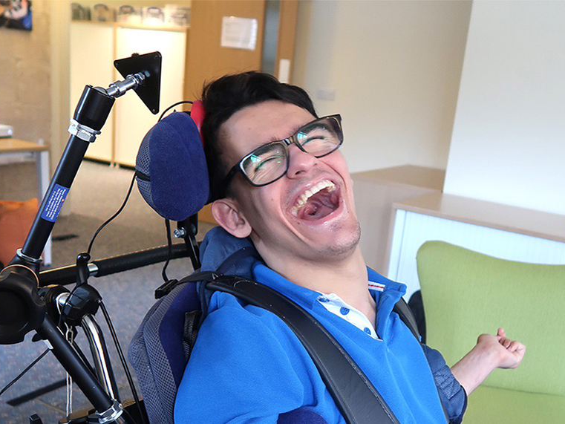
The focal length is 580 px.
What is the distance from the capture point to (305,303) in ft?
3.54

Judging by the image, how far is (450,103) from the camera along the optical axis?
446 cm

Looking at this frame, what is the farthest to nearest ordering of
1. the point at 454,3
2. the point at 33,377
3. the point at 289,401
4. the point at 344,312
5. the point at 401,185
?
1. the point at 454,3
2. the point at 401,185
3. the point at 33,377
4. the point at 344,312
5. the point at 289,401

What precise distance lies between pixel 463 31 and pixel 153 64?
3.79 m

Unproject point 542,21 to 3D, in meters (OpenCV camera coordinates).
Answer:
(1.21, -0.88, 2.67)

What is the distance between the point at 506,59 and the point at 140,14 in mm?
5897

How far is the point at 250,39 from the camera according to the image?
16.1ft

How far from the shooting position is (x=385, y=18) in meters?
4.68

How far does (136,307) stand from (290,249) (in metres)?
2.29

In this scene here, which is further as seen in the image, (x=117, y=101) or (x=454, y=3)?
(x=117, y=101)

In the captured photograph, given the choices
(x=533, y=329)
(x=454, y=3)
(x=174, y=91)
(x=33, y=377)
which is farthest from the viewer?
(x=174, y=91)

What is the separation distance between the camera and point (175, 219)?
1.04 m

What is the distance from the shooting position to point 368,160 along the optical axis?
194 inches

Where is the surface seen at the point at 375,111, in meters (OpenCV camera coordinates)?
(0.77, -0.84, 4.84)

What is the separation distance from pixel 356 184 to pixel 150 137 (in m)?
2.19

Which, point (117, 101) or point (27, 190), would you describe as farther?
point (117, 101)

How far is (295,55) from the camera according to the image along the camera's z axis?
16.8ft

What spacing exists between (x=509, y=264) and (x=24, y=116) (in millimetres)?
4101

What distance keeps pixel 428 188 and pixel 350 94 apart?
2108 millimetres

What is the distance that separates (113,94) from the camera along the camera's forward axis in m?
0.99

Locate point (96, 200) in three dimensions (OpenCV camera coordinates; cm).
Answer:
(-184, -12, 583)

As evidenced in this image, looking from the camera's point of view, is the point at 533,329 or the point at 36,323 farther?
the point at 533,329

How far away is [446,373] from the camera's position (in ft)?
4.08
